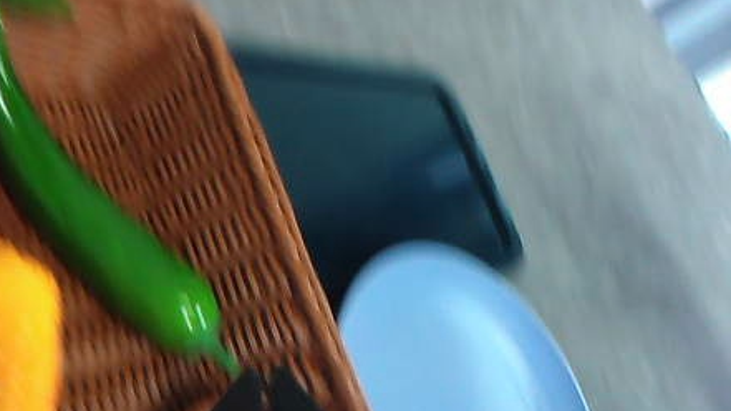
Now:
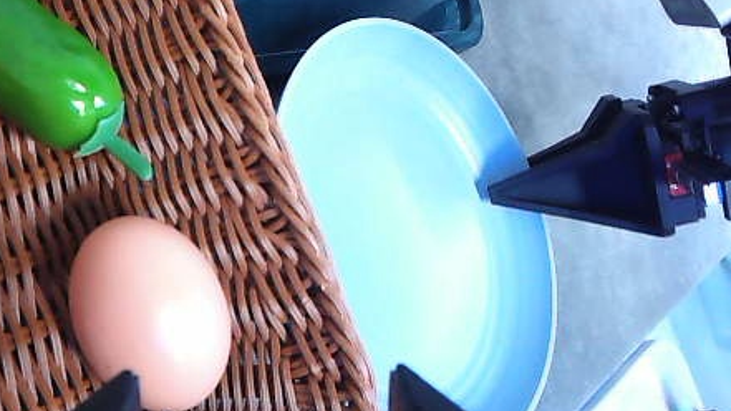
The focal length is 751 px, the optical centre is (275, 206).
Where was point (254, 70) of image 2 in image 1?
[319, 292]
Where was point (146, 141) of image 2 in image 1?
[234, 347]
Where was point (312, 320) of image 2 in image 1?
out of view
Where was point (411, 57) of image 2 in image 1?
[456, 281]
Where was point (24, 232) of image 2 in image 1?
out of view
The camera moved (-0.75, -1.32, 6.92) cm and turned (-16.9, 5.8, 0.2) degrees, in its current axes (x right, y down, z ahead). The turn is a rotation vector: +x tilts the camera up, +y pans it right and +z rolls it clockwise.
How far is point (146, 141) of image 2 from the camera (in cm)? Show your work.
Match in image 1: (234, 347)
Lens distortion: small
Without the rotation = (234, 347) rotated by (16.9, -5.8, -0.2) degrees = (158, 124)
Disparity in y = 124 - 141 = -17 px
Pixels from centre = 124 - 206 = -82 px
Depth = (focal length * move down - pixels from centre * move ahead) / disparity = (751 * (-1.32) - (-82) * 6.92) / (-17) = (-991.32 - (-567.44)) / (-17) = -423.88 / (-17) = 24.9 cm
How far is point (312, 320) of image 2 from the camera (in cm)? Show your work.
Match in image 1: out of view, so can't triangulate
Estimated depth ≈ 23.7 cm
